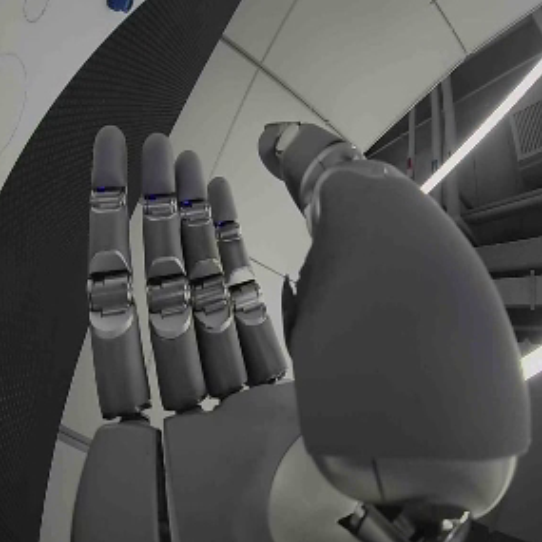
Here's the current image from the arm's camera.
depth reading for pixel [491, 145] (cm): 223
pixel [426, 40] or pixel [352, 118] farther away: pixel [352, 118]
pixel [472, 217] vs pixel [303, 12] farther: pixel [472, 217]
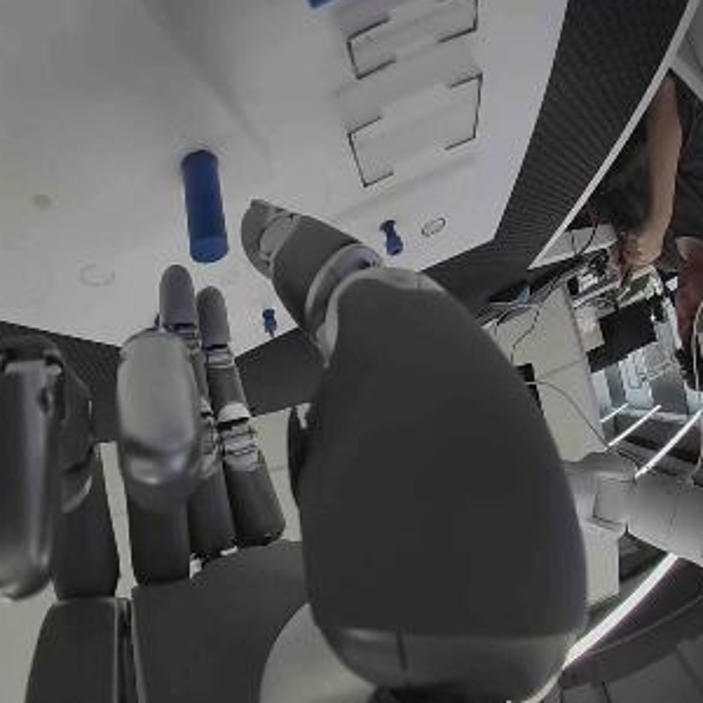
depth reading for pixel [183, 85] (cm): 9
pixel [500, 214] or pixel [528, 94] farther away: pixel [500, 214]
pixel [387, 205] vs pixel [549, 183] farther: pixel [549, 183]
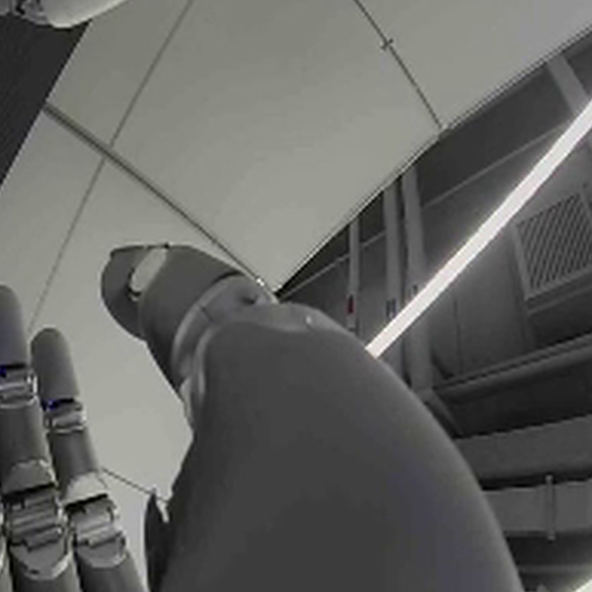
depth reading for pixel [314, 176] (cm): 155
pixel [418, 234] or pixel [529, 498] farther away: pixel [418, 234]
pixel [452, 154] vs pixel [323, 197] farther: pixel [452, 154]
